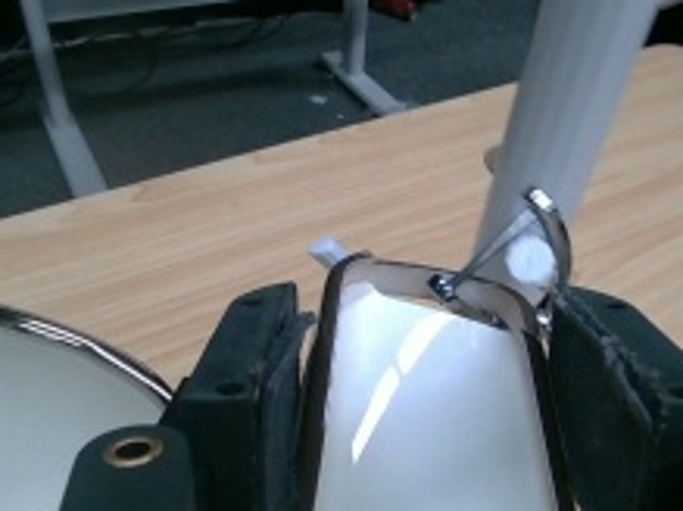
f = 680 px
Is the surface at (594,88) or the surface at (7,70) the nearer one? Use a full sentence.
Of the surface at (7,70) and the surface at (594,88), the one nearer the lens is the surface at (594,88).
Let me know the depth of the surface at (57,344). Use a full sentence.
The surface at (57,344) appears at a camera distance of 6.9 inches.
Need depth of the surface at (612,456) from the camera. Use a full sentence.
Looking through the camera, the surface at (612,456) is about 3.0 inches away.
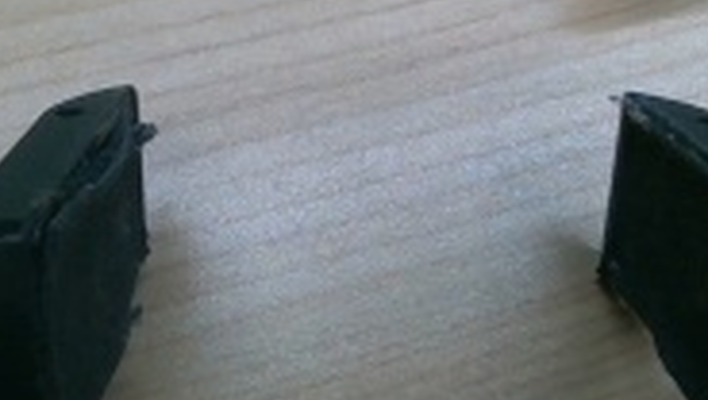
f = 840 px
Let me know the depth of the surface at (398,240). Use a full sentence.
The surface at (398,240) appears at a camera distance of 4.3 inches.
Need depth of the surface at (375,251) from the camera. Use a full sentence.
Looking through the camera, the surface at (375,251) is about 4.3 inches away.
